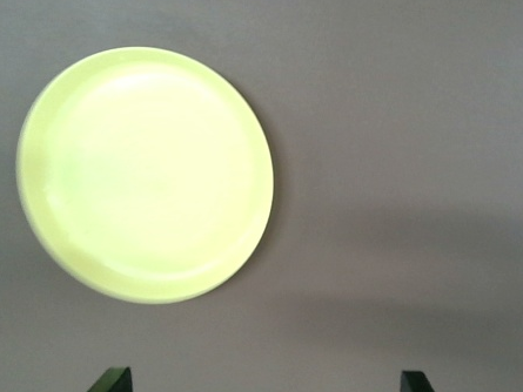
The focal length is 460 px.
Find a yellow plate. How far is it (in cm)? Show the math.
Position in the image: (146, 164)
Edge pixels: (18, 174), (272, 174)
Size in pixels = 272 − 18 = 254 px
Actual size ≈ 18.6 cm
Distance from the camera = focal length × actual size / size in pixels = 460 × 18.6 / 254 = 33.7 cm
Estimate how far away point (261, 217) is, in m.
0.334
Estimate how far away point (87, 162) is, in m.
0.339
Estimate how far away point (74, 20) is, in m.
0.324
